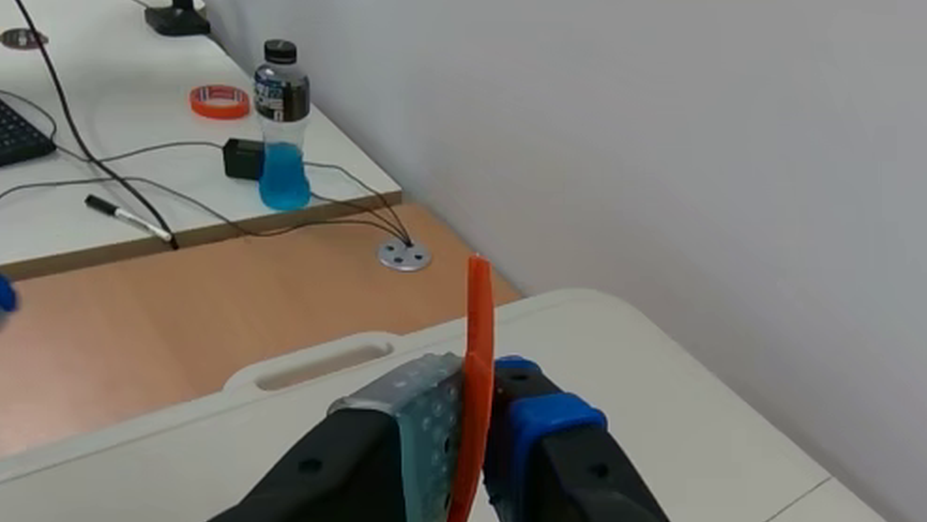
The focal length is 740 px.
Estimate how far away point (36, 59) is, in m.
1.22
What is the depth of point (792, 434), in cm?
75.5
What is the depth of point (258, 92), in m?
0.94
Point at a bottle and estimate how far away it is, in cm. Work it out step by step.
Location: (280, 81)
Edge pixels: (281, 40), (281, 209)
Size in pixels = 209 - 40 = 169 px
Real size ≈ 22.8 cm
Distance from the camera = focal length × real size / size in pixels = 740 × 22.8 / 169 = 99.8 cm
